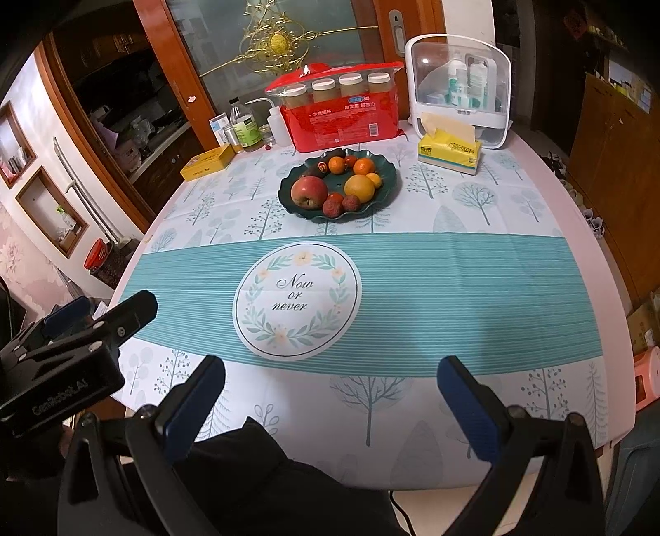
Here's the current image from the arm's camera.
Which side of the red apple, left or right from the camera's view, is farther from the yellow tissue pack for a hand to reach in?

Left

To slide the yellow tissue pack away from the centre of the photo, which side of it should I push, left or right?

Left

